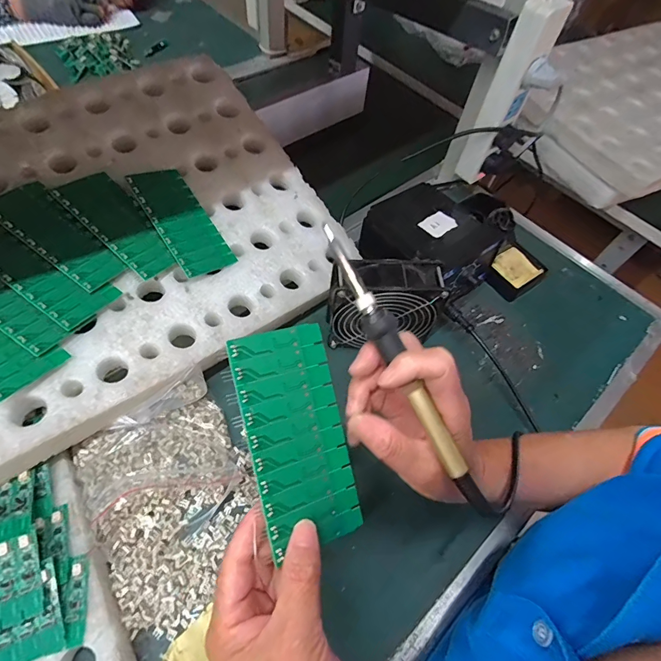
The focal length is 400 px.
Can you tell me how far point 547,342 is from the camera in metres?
0.524

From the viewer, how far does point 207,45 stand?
84.6 centimetres

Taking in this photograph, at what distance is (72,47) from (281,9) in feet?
1.323

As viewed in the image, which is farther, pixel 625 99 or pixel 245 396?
pixel 625 99

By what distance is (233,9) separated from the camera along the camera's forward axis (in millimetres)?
1033

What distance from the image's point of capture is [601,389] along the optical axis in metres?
0.495

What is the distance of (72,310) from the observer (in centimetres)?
37.3

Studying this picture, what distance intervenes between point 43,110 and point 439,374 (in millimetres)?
541

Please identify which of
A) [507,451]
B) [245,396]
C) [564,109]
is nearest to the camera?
[245,396]

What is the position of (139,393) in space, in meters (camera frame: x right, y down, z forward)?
(-0.178, 0.058, 0.371)

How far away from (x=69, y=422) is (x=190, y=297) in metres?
0.160

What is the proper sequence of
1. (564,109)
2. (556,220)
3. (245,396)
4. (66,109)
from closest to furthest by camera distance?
(245,396) < (66,109) < (564,109) < (556,220)

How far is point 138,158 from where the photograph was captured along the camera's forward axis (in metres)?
0.473

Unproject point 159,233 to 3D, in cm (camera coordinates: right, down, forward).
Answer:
(-18.3, -10.4, 42.7)

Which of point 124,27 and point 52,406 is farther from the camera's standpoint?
point 124,27

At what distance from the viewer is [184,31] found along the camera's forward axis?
855 mm

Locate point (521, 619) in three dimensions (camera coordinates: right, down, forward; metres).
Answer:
(0.112, 0.169, 0.234)

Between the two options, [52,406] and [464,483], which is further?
[52,406]

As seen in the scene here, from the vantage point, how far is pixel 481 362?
1.636ft

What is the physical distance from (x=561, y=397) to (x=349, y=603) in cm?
33.3

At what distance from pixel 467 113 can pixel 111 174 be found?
466mm

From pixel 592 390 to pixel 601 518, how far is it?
267 millimetres

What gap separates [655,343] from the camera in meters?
0.533
